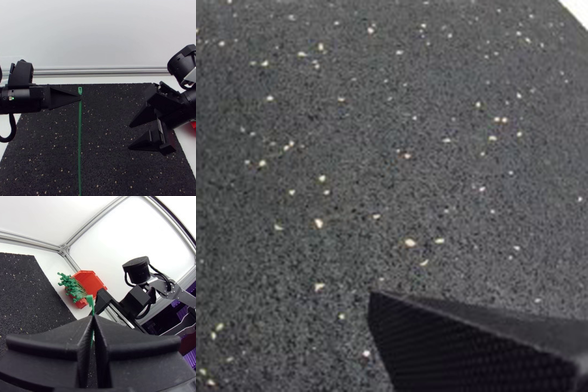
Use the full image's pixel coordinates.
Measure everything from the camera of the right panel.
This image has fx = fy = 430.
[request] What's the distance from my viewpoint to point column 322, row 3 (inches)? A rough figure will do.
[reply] 15 inches
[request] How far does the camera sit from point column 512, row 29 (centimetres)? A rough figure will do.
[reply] 39 centimetres
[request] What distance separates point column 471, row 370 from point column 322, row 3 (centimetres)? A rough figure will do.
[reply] 38 centimetres
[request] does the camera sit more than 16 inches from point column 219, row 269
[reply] no
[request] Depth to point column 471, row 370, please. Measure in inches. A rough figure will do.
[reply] 3 inches
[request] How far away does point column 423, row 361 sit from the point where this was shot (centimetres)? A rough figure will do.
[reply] 9 centimetres
